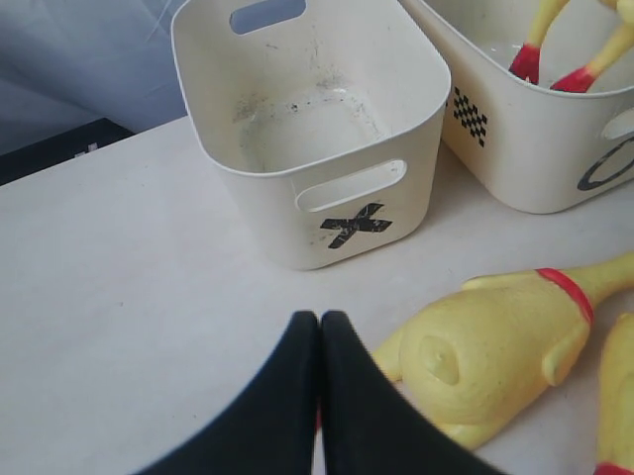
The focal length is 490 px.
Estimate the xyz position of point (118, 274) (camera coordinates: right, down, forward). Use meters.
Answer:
(-0.179, 0.053, 0.445)

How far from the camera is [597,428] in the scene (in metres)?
0.31

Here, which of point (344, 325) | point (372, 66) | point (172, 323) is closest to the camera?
point (344, 325)

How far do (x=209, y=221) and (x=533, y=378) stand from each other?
0.30 m

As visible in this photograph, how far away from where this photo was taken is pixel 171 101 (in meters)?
0.74

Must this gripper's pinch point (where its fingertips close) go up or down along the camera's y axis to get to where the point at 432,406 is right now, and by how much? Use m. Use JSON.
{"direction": "down", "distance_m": 0.085}

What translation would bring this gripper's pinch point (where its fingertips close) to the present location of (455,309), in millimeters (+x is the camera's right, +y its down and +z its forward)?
(86, 26, 188)

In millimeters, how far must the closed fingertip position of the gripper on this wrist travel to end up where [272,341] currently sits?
277

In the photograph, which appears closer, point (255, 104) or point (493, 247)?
point (493, 247)

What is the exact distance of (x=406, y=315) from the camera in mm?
384

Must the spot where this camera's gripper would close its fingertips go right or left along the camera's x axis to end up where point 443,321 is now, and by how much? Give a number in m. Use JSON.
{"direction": "right", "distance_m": 0.077}

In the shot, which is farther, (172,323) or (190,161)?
(190,161)

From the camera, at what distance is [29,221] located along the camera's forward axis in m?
0.50

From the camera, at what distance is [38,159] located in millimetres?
819

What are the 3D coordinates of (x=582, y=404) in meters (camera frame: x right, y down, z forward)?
(0.178, 0.125, 0.329)

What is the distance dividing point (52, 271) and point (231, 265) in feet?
0.56

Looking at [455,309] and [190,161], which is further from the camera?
[190,161]

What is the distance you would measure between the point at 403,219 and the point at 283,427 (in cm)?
33.3

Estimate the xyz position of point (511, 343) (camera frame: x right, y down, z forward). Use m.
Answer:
(0.117, 0.076, 0.293)

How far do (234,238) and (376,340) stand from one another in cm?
16.2

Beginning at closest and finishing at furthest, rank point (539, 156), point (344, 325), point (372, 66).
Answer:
point (344, 325) < point (539, 156) < point (372, 66)

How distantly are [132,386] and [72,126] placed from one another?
59.7cm

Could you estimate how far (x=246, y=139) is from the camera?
0.52 metres

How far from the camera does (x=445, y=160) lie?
471 mm

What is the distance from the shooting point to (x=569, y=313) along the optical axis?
31.5 cm

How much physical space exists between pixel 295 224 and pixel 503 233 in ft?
0.61

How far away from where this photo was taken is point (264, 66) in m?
0.51
